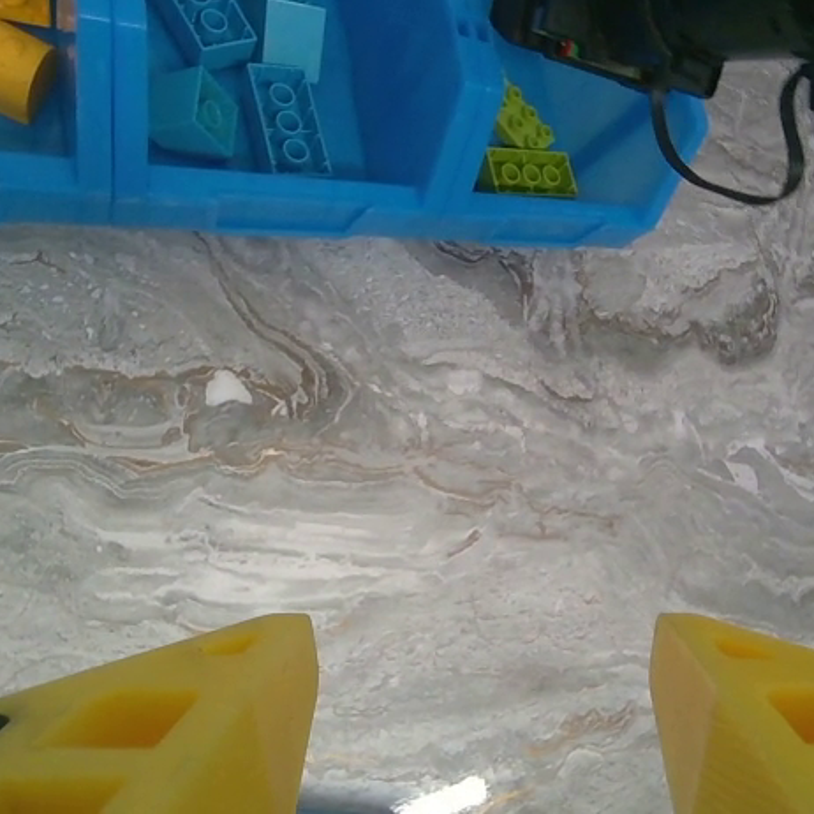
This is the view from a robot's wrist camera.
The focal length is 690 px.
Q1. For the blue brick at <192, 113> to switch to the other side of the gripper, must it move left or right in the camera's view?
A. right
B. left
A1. A

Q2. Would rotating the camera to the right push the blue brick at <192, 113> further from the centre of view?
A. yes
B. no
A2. A

